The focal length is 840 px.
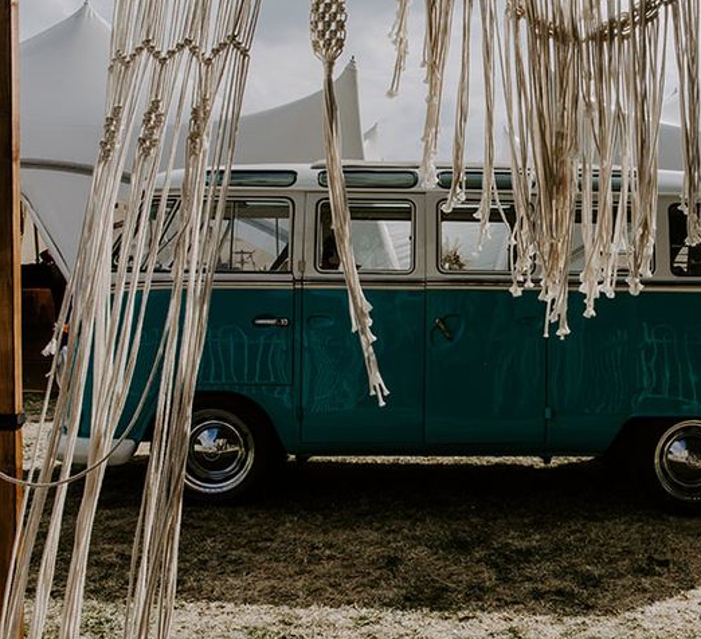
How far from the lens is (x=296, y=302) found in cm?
424

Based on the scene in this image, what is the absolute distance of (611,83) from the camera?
44.1 inches

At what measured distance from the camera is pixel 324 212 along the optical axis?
4.28 m

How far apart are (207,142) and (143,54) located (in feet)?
0.51

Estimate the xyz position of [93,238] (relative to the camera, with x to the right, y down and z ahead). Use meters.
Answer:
(-0.34, -0.11, 1.11)

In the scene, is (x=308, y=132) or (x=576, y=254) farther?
(x=308, y=132)

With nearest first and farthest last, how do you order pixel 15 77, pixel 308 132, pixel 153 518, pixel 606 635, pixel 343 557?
pixel 153 518 < pixel 15 77 < pixel 606 635 < pixel 343 557 < pixel 308 132

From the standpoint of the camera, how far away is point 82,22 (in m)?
9.10

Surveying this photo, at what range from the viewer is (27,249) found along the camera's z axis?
1110cm

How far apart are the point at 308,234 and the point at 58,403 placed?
3.22 metres

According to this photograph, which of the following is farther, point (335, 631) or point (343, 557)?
point (343, 557)

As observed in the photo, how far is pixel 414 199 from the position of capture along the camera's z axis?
4.28 metres

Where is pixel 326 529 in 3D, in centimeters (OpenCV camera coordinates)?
(-11, 100, 407)

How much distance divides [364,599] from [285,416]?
118cm

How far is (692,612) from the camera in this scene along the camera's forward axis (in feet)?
10.5

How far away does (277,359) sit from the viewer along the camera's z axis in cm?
423

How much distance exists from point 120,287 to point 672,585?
3.04m

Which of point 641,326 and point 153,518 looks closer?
point 153,518

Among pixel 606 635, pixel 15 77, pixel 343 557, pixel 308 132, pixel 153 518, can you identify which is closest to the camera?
pixel 153 518

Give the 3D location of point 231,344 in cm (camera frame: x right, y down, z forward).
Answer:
(-60, 12, 423)

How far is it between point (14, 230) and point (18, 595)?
73 centimetres

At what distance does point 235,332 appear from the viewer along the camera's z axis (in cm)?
423

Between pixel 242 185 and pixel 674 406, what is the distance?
240cm
